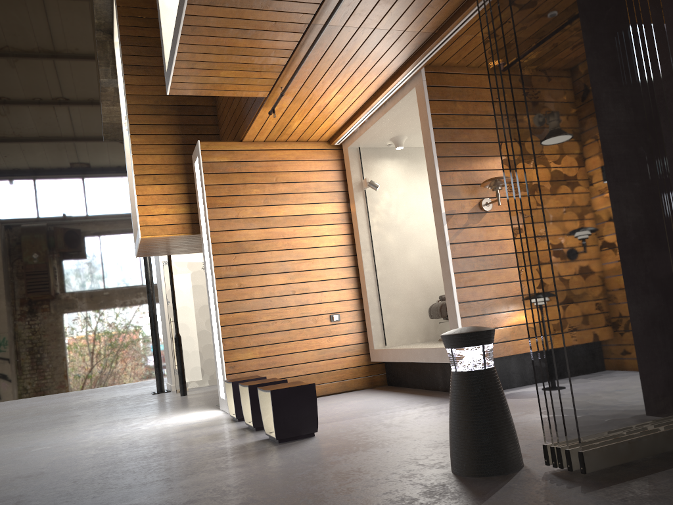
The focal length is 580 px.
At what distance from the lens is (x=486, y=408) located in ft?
9.03

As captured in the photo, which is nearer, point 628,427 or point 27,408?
point 628,427

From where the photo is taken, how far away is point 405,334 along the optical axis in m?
7.04

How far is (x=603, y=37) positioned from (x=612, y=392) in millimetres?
1689

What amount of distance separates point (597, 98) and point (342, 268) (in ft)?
14.8

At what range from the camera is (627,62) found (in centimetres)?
285

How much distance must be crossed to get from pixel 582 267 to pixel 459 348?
671 mm

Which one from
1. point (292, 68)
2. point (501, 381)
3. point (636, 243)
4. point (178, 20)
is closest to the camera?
point (636, 243)

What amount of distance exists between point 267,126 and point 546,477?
4.91 m

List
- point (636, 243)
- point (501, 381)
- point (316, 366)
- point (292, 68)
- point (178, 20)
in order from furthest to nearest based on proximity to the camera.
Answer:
point (316, 366) > point (501, 381) > point (292, 68) > point (178, 20) > point (636, 243)

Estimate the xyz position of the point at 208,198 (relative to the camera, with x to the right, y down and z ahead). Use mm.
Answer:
(-1445, -942, 6579)

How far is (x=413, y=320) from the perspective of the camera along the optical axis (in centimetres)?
710

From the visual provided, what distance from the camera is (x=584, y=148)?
2686 mm

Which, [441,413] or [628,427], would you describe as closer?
[628,427]

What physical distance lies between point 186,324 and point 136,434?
486 cm

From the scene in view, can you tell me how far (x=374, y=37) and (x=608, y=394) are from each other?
340cm

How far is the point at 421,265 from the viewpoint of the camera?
723cm

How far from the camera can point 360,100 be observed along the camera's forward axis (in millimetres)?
6021

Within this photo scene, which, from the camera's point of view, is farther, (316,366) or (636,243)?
(316,366)

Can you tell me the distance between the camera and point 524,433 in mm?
3507

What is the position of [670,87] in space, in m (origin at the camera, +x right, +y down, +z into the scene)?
(1.69, -0.98, 2.94)

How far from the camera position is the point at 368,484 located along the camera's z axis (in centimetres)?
283

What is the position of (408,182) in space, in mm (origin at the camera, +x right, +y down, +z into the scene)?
(904, -1245, 7313)
